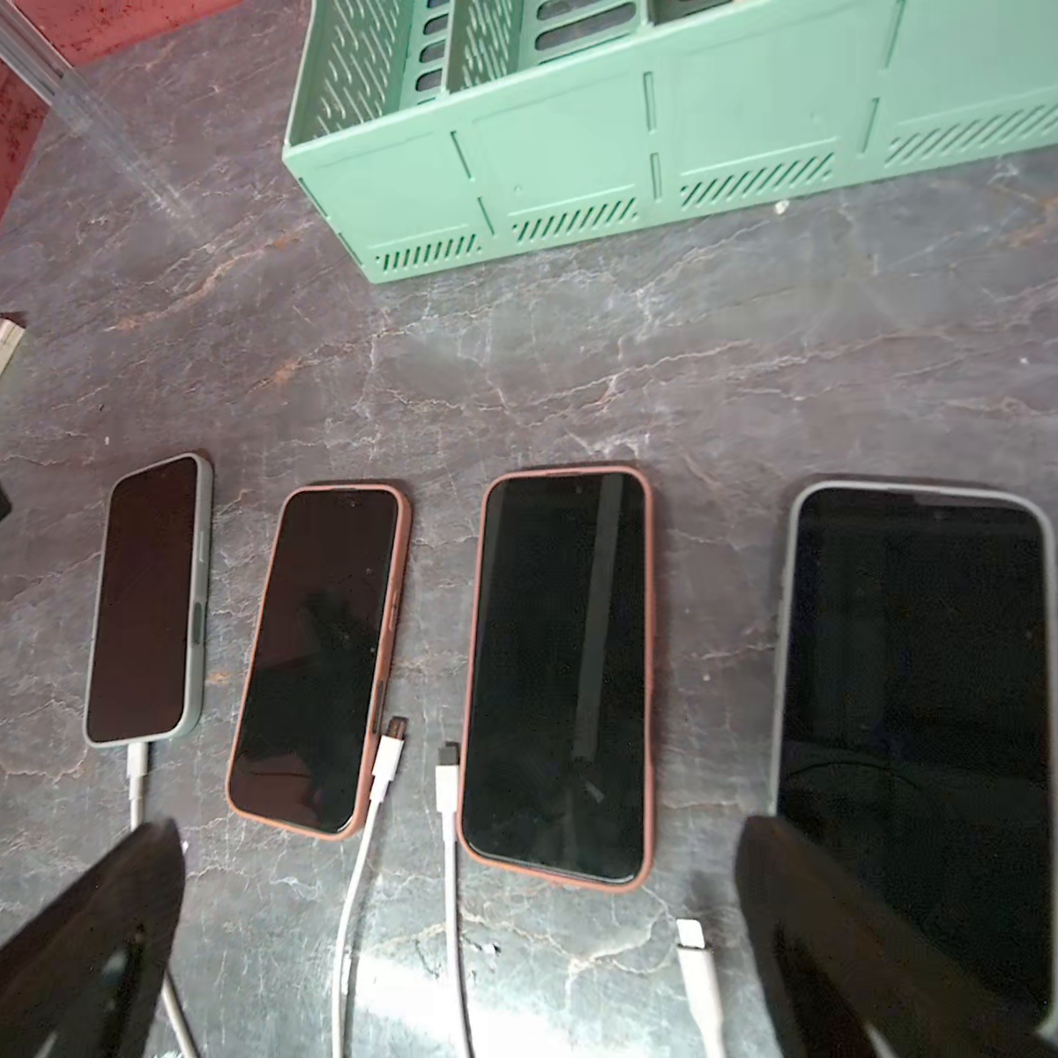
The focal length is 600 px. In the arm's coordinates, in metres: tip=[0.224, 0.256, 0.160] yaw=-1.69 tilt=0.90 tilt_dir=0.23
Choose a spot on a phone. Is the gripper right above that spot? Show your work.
Phone: pixel (305, 740)
Where the gripper would land: (605, 804)
Gap right in the picture ≈ -0.132 m
Gap up in the picture ≈ 0.020 m
Picture right, in the arm's axes = (cos(yaw), sin(yaw)) = (cos(-1.69), sin(-1.69)) = (-0.119, -0.993)
Picture up, in the arm's axes = (-sin(yaw), cos(yaw)) = (0.993, -0.119)
Move = gap right * picture right + gap up * picture up = -0.132 * (-0.119, -0.993) + 0.020 * (0.993, -0.119) = (0.036, 0.129) m
Target = tip + move = (0.224, 0.256) + (0.036, 0.129) = (0.260, 0.385) m
Distance to move = sqrt(0.036^2 + 0.129^2) = 0.134 m
Lined up (within 0.02 m)? 0.134 >= 0.02, so no
